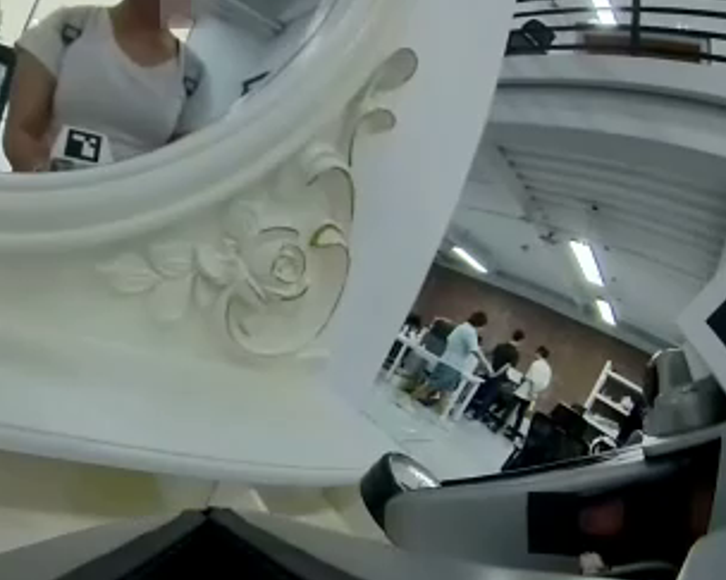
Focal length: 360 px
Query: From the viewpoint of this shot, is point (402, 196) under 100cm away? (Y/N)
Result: Y
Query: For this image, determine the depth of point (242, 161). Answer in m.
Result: 0.24m
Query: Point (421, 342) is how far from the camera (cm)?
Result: 457cm
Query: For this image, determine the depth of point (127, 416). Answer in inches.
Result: 6in
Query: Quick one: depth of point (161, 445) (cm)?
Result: 15cm
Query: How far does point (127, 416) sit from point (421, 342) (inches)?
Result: 178in
